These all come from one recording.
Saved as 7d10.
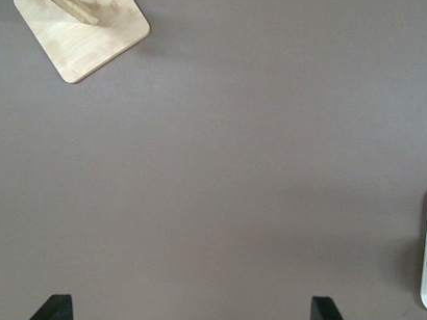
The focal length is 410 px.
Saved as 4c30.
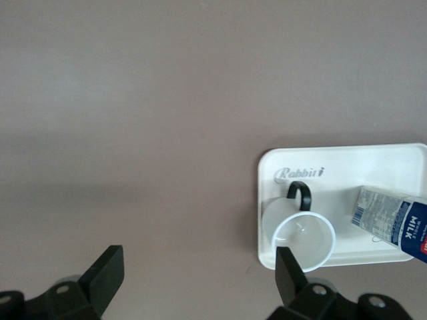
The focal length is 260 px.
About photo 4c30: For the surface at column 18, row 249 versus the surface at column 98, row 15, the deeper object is the surface at column 18, row 249.
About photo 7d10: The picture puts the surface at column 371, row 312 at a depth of 672 millimeters.
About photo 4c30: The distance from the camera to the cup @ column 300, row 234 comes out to 463 millimeters.
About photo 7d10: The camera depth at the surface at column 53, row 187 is 664 millimeters.
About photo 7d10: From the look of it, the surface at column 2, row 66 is 651 millimeters from the camera.
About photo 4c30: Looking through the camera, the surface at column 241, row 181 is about 442 millimeters away.
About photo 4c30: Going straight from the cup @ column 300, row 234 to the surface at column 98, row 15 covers 485 millimeters.
